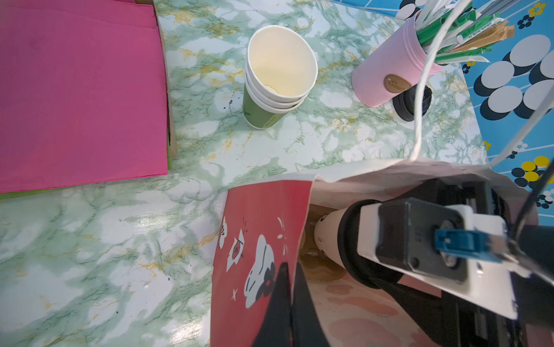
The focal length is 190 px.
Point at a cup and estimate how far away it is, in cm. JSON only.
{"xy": [281, 63], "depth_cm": 26.2}
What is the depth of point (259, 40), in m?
0.229
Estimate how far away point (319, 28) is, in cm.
46.0
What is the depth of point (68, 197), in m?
0.248
